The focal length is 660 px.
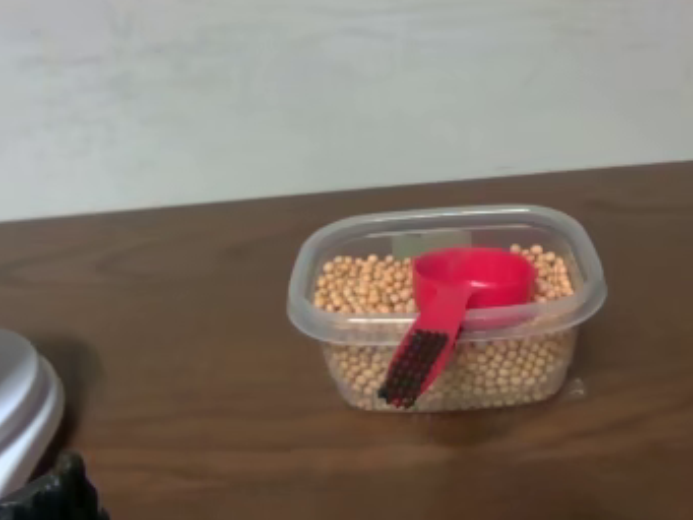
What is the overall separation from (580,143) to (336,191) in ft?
0.75

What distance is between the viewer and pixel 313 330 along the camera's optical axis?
1.023 feet

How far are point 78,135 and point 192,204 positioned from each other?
111 mm

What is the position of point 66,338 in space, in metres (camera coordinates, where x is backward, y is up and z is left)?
(-0.464, -0.053, 0.187)

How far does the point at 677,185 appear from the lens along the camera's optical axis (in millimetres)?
553

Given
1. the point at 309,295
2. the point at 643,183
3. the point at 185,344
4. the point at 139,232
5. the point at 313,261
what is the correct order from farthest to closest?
the point at 139,232
the point at 643,183
the point at 185,344
the point at 313,261
the point at 309,295

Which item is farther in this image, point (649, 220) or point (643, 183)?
point (643, 183)

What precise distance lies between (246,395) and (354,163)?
0.944 ft

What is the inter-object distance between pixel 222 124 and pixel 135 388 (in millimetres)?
276

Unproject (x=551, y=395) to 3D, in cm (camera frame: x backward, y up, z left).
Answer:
(-33.9, -7.2, -10.9)

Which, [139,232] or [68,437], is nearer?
[68,437]

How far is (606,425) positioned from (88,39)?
495 millimetres

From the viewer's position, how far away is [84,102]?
1.939ft

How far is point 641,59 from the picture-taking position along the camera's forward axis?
55.5 centimetres

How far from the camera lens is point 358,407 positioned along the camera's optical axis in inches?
13.84

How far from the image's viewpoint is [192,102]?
58.7 centimetres

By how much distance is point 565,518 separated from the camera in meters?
0.28

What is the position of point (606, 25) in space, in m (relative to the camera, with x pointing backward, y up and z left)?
(-0.542, 0.198, -0.220)

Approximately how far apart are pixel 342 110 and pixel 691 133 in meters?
0.32

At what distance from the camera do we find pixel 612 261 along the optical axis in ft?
1.50

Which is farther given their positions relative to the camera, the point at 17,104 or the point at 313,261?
the point at 17,104

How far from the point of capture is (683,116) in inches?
22.68

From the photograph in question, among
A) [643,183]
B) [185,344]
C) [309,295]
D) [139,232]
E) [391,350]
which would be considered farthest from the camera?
[139,232]
